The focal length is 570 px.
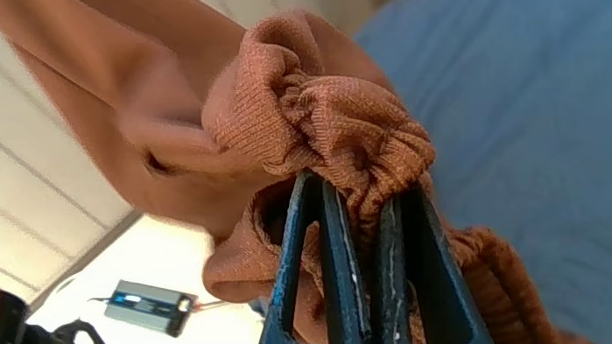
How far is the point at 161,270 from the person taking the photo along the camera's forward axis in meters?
1.645

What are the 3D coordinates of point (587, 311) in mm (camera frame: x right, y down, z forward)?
(248, 122, 483)

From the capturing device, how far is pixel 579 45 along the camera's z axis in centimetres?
66.5

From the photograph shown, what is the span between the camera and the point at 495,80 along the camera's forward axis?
0.685 meters

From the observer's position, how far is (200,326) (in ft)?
4.803

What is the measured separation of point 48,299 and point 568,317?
1.692m

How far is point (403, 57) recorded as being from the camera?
2.465ft

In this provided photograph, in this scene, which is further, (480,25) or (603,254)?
(480,25)

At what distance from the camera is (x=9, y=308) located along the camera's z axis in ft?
2.012

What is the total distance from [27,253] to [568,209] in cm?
156.2

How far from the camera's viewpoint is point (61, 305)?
1.727m

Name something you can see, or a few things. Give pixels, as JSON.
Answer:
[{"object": "gathered elastic waistband", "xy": [340, 114]}]

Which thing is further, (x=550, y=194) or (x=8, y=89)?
(x=8, y=89)

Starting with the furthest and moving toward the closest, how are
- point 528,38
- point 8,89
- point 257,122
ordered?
point 8,89 → point 528,38 → point 257,122

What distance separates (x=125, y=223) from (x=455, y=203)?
1417mm

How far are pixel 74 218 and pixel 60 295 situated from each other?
0.902 feet

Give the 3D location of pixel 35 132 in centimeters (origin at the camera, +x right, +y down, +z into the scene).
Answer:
(-71.0, -10.3, 146.1)

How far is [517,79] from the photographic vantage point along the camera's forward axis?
0.673 m
